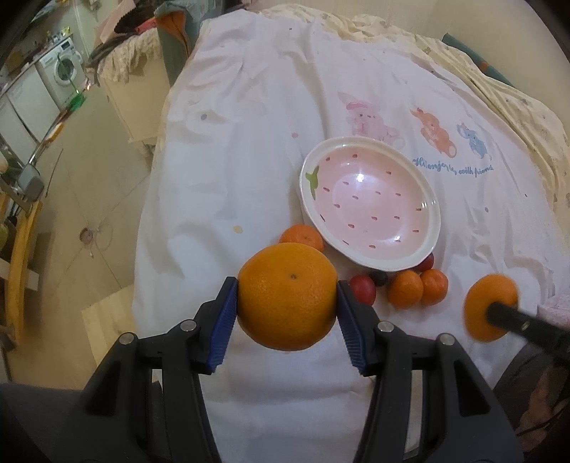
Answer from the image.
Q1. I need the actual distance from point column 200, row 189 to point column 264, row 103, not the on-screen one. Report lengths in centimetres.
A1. 19cm.

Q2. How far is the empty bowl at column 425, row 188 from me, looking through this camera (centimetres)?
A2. 27cm.

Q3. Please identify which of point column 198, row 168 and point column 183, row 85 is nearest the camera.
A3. Point column 198, row 168.

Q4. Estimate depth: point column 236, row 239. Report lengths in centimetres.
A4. 21cm.

